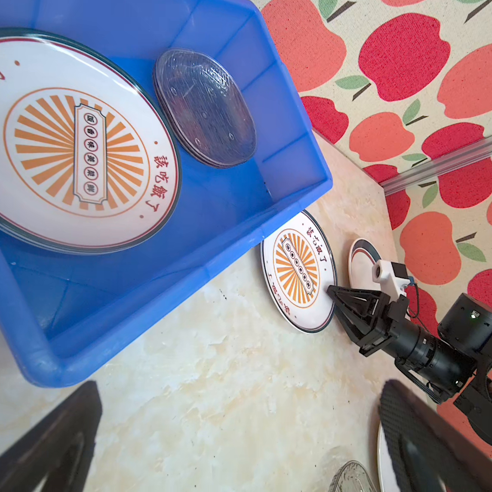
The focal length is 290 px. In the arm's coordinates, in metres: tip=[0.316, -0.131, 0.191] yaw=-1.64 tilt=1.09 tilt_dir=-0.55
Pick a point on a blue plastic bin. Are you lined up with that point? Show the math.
Blue plastic bin: at (72, 306)
Spot straight below the gripper: (78, 384)
Gap right in the image ≈ -0.017 m
Gap up in the image ≈ 0.051 m
Image right, in the arm's axes = (cos(yaw), sin(yaw)) = (cos(-1.64), sin(-1.64)) = (-0.069, -0.998)
Image up, in the arm's axes = (-sin(yaw), cos(yaw)) = (0.998, -0.069)
Move = gap right × image right + gap up × image up = -0.017 × (-0.069, -0.998) + 0.051 × (0.998, -0.069) = (0.052, 0.013) m
Target = tip + move = (0.316, -0.131) + (0.052, 0.013) = (0.368, -0.118) m
Length of the move = √(0.052² + 0.013²) = 0.054 m
Lined up (within 0.02 m)? 0.054 ≥ 0.02, so no
